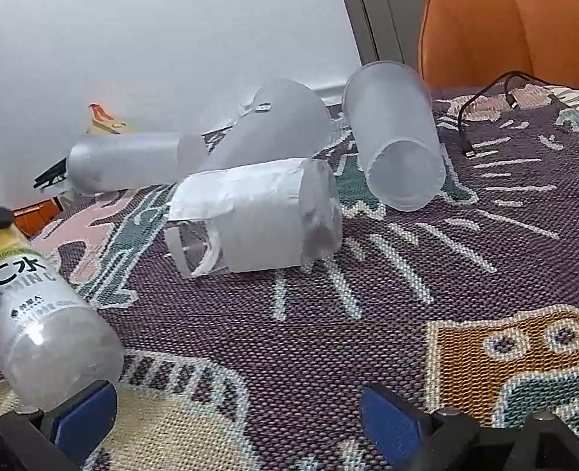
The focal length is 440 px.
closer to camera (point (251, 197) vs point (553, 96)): point (251, 197)
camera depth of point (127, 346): 24.6 centimeters
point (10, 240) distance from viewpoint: 21.3 centimeters
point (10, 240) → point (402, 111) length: 27.8 centimeters
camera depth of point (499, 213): 26.7 centimeters
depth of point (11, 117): 208.4 centimeters
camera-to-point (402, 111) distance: 31.5 centimeters
